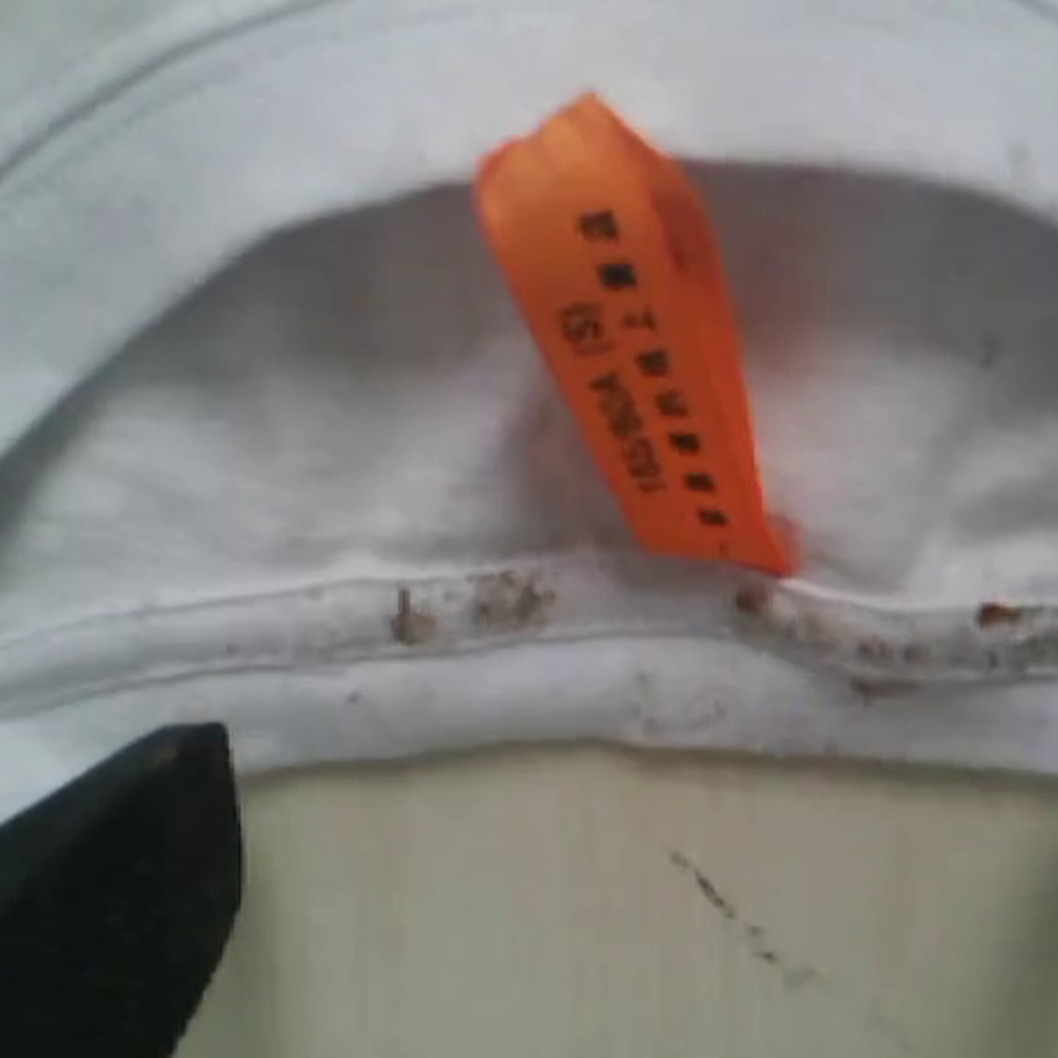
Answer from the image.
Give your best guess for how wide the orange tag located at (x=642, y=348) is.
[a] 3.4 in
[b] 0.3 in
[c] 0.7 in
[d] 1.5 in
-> c
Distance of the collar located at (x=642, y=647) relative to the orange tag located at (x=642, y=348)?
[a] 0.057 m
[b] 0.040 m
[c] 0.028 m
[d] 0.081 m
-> b
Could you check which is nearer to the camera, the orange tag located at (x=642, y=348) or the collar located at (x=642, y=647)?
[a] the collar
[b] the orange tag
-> b
